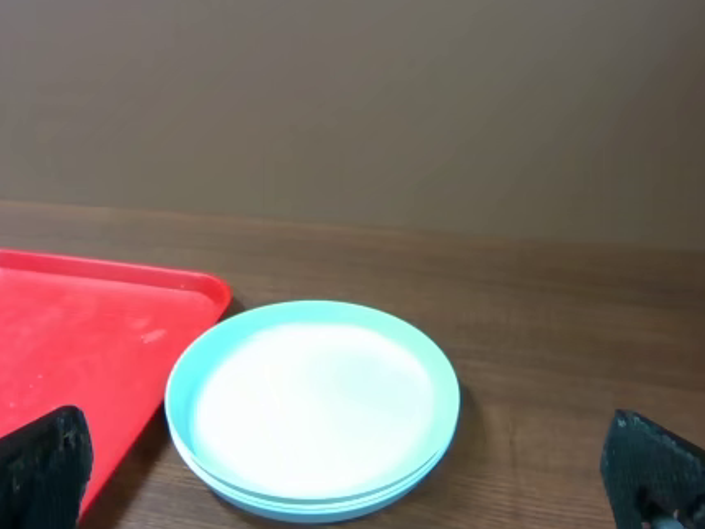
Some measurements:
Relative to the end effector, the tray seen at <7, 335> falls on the left.
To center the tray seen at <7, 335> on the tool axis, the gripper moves 266 mm left and 169 mm down.
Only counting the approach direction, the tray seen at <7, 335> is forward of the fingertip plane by 269 mm.
